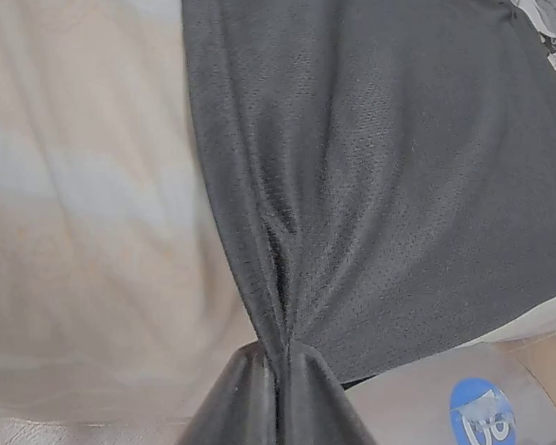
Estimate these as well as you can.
Query: The spot at (6, 179) and the spot at (262, 220): how much farther off is the second one?
Result: 3.6 centimeters
Query: The spot at (23, 280) — depth?
Result: 8.0 centimeters
Query: quick check: the spot at (233, 226) or the spot at (470, 189) closer to cam?
Result: The spot at (233, 226)
Query: Can you measure the spot at (6, 179) to the spot at (262, 220)?
Result: 6.8 centimeters
Query: Tell me the distance between the camera and the spot at (229, 78).
Result: 11.6 centimeters
